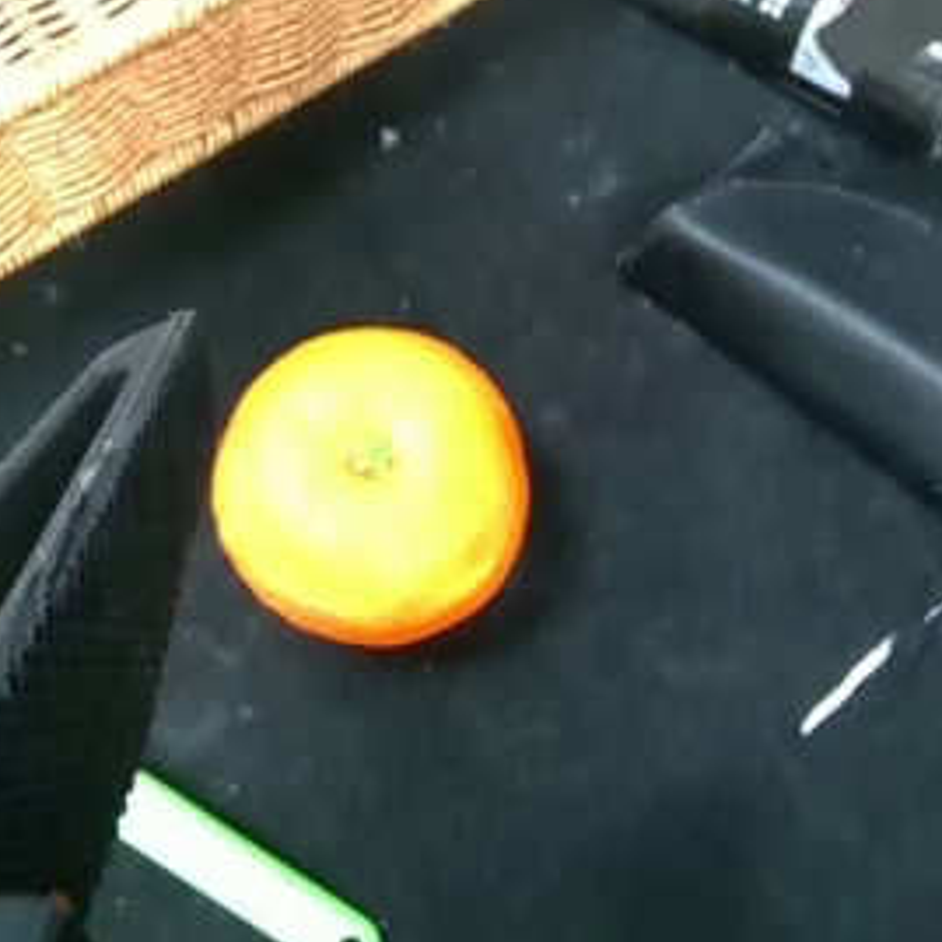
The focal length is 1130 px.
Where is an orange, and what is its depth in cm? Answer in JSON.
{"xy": [369, 485], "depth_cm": 24.7}
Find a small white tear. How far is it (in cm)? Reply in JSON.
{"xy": [877, 660], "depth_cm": 30.1}
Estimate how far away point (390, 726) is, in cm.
28.0
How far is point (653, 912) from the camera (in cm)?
27.3
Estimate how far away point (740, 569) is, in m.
0.30
